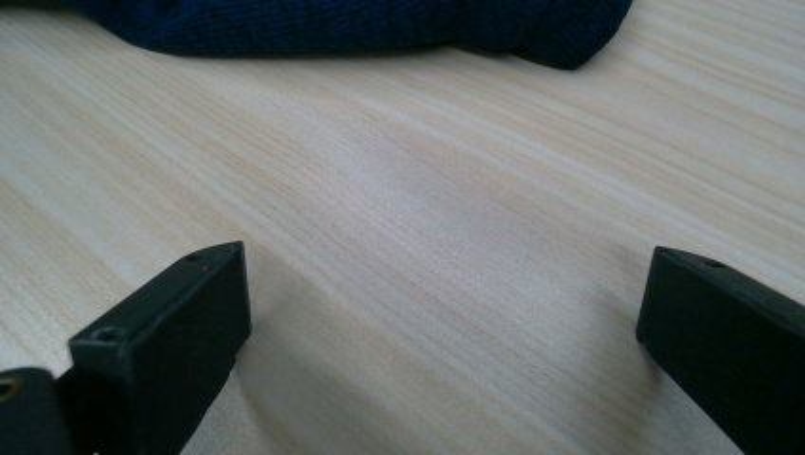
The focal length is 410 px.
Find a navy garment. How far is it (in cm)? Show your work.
Position in the image: (555, 31)
Edge pixels: (118, 34), (612, 34)
Size in the image = 612 - 118 = 494 px
Real size ≈ 16.7 cm
Depth = focal length × real size / size in the image = 410 × 16.7 / 494 = 13.9 cm
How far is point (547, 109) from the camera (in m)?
0.129
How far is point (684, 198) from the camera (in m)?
0.115
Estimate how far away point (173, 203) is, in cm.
11.5
